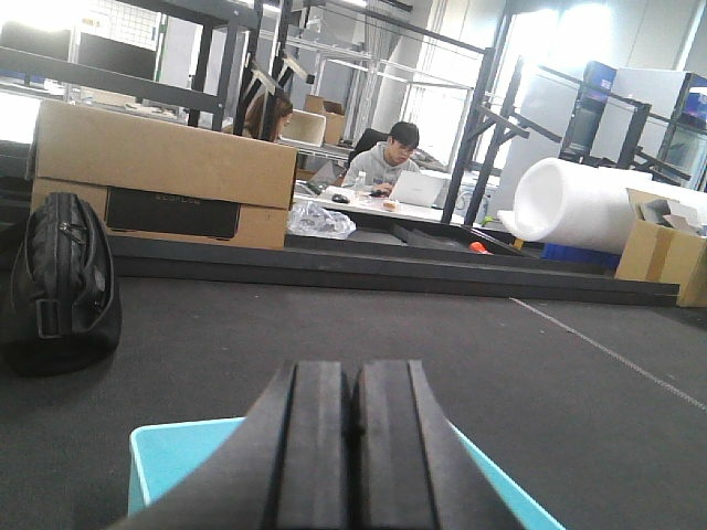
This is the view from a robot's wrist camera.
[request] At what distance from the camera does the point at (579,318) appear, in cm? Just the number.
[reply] 140.4
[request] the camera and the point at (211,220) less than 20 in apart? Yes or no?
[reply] no
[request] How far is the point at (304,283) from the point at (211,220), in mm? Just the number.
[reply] 247
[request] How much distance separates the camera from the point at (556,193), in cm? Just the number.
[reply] 190.6
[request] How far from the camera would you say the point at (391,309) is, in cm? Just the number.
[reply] 117.9
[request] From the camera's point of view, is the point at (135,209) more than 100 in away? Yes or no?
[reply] no
